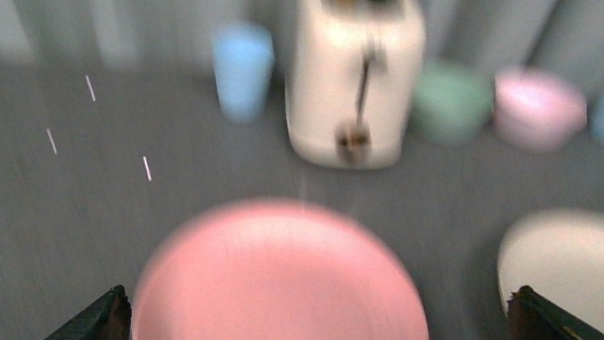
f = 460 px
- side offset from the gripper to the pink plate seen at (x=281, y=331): left by 3 mm
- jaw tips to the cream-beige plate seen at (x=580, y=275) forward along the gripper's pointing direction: 266 mm
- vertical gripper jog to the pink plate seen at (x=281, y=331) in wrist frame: down by 203 mm
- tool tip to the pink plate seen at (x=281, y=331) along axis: 193 mm
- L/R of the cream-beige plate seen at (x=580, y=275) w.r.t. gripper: right
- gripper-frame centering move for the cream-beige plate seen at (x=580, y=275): right by 284 mm; down by 205 mm
